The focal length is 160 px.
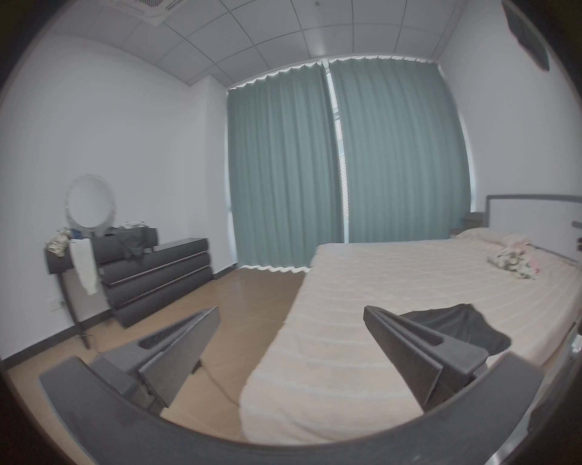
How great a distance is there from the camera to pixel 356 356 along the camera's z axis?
11.86 inches

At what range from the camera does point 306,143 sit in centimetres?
179.3

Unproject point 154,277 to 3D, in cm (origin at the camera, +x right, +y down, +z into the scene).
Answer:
(-122.0, 40.3, 111.1)

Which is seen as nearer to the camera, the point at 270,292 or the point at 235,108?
the point at 270,292

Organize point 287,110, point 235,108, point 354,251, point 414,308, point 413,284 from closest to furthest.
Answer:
point 414,308 → point 413,284 → point 354,251 → point 287,110 → point 235,108

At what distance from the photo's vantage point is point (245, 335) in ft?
3.03

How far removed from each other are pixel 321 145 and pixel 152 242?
2.09 meters

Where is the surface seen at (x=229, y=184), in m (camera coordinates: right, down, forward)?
(-0.889, -0.709, 2.156)

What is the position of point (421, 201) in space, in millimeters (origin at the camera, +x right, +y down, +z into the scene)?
(1560, -379, 1515)

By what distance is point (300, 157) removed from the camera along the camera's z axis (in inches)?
72.74

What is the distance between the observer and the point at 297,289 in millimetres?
1582

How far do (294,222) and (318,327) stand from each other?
1.65 m

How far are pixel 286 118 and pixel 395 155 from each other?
144.2 cm

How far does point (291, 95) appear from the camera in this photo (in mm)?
1706

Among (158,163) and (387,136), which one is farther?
(387,136)

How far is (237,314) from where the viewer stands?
116.7 cm

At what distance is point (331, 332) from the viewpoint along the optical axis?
398mm

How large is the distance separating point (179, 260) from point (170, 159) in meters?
1.22

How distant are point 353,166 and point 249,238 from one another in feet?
5.47

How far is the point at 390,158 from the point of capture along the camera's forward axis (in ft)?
5.05

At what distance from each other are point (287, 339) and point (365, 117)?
2.24 metres

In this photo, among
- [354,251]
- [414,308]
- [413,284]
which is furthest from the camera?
[354,251]

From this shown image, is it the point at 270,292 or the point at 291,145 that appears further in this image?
the point at 291,145
